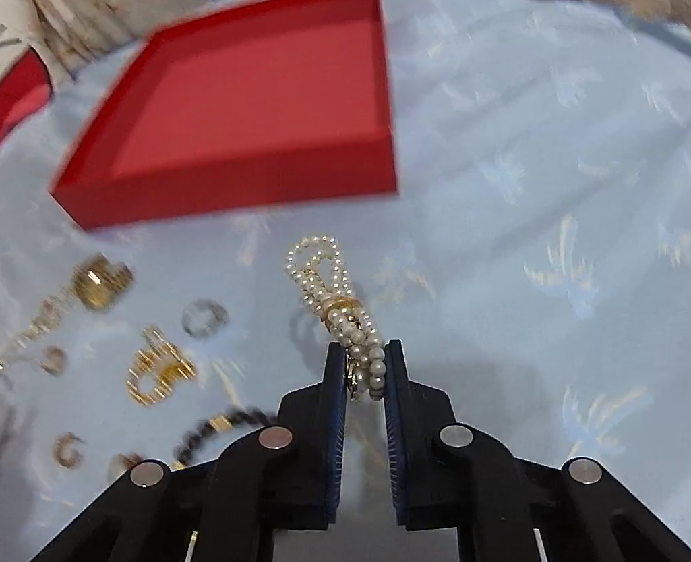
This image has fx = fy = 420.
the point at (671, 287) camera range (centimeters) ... 17.2
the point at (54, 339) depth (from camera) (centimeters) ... 21.5
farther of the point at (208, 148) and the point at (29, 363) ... point at (208, 148)
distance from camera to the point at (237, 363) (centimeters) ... 19.0
